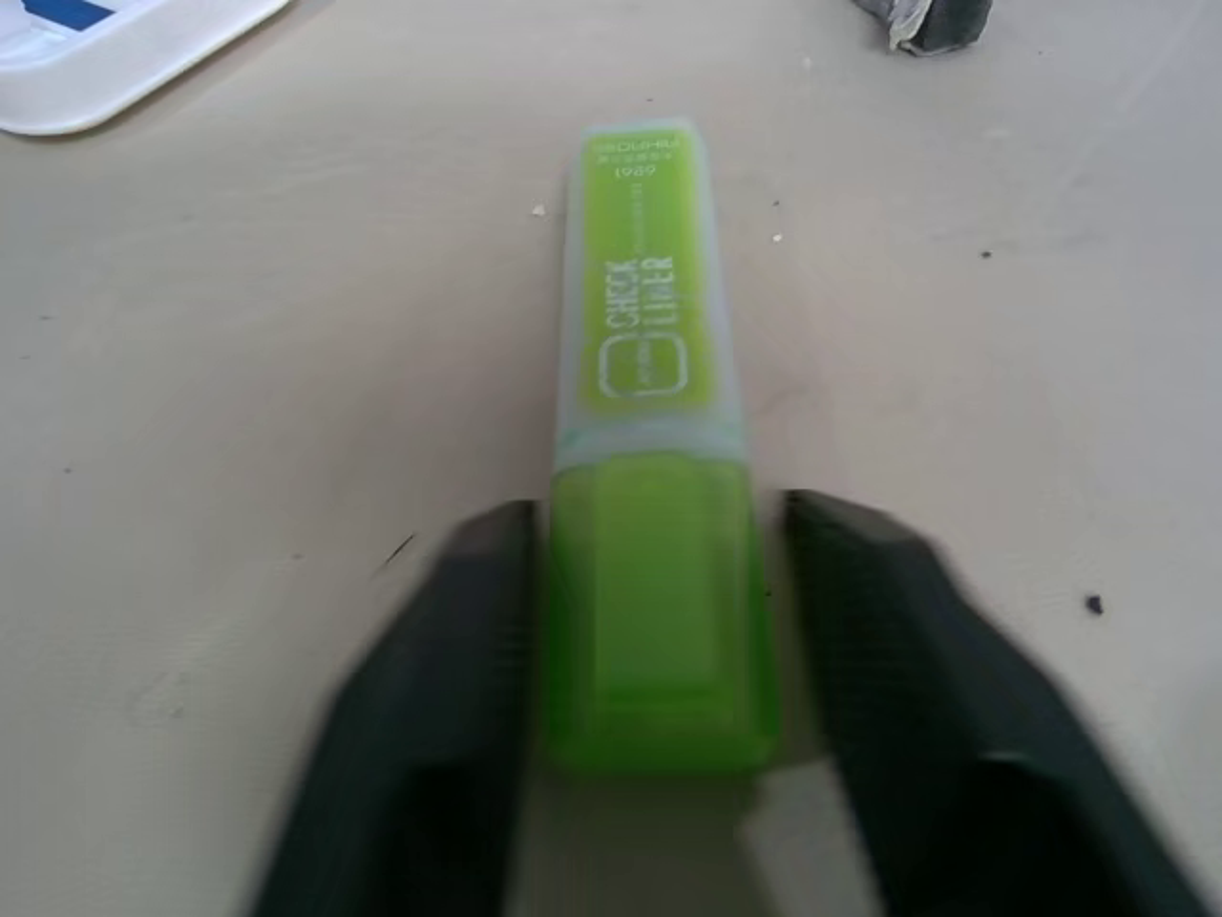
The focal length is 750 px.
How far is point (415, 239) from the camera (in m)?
0.149
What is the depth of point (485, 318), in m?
0.135
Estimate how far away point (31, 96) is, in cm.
17.9
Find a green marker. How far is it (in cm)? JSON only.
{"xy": [659, 629], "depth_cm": 7.8}
